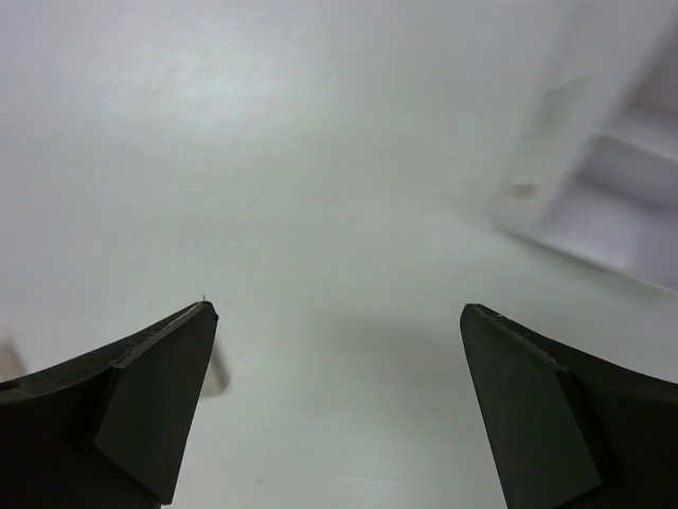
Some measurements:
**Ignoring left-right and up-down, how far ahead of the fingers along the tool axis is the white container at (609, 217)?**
10.0 cm

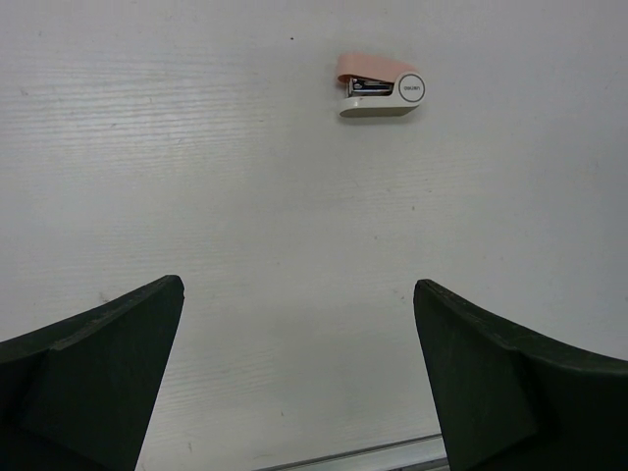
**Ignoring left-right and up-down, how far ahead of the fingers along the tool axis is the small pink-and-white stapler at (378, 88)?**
18.2 cm

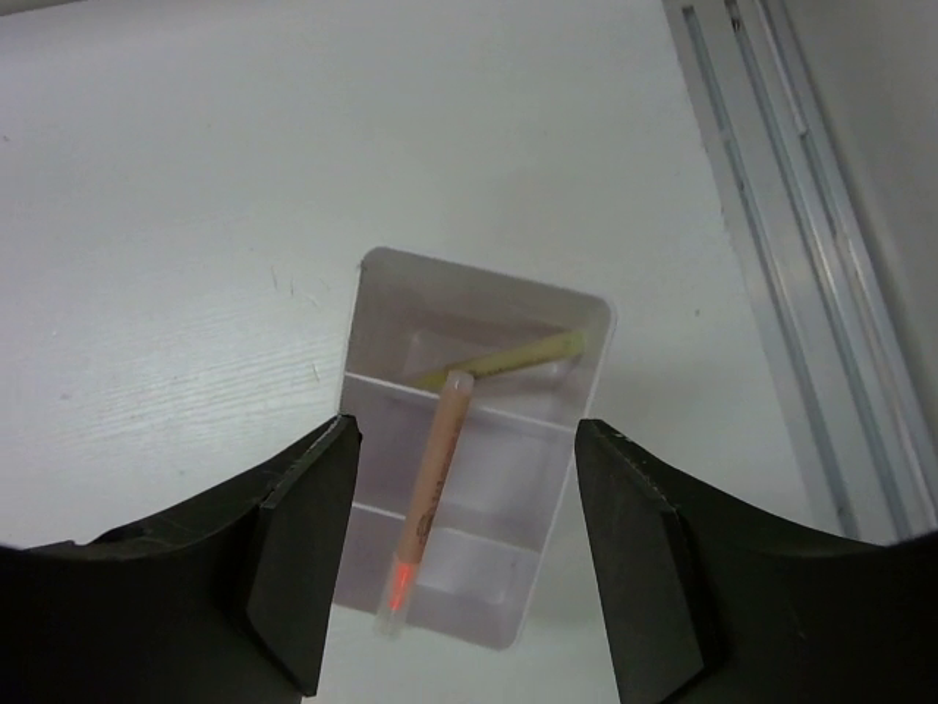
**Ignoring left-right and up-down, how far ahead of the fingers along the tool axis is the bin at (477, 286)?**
9.2 cm

